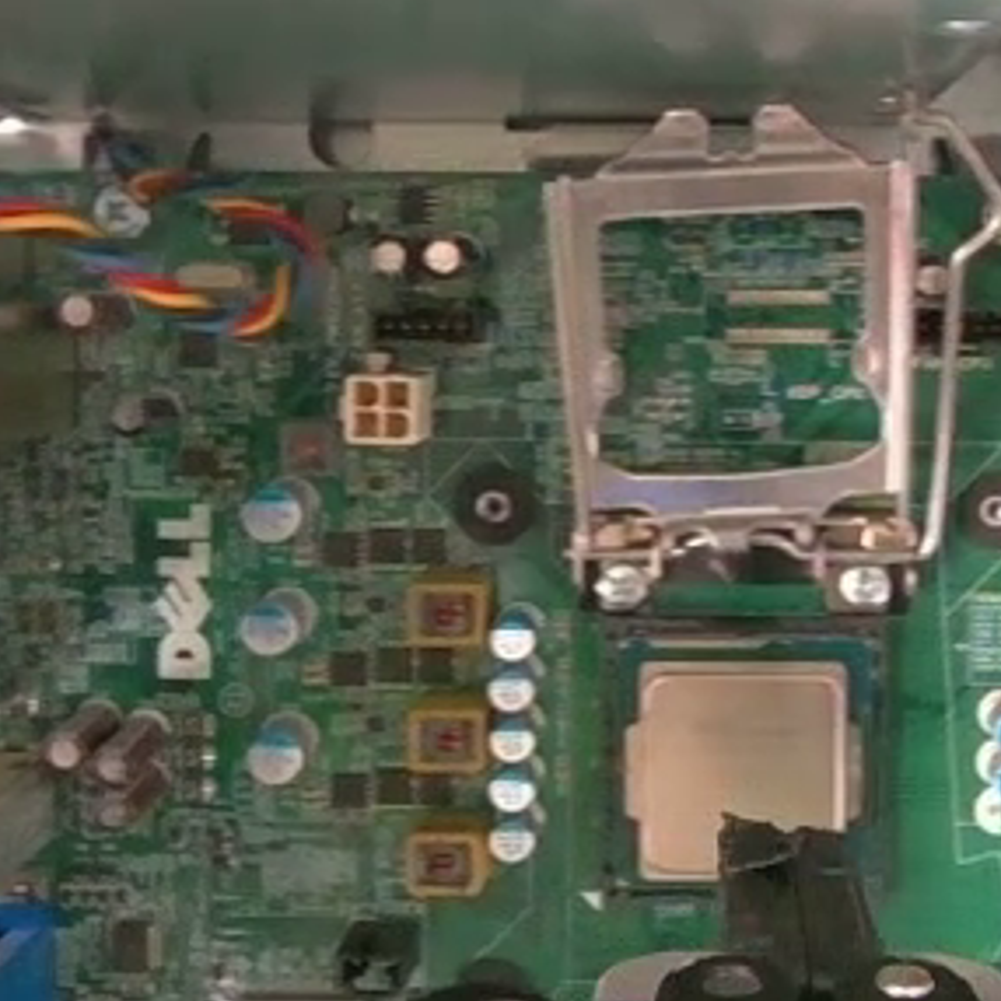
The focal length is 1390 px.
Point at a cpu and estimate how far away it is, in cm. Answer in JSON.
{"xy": [736, 754], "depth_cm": 20.0}
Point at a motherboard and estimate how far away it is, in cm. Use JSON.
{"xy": [85, 498], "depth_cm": 20.6}
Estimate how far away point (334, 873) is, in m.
0.21
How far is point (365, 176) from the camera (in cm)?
20.5
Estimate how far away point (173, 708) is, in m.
0.21
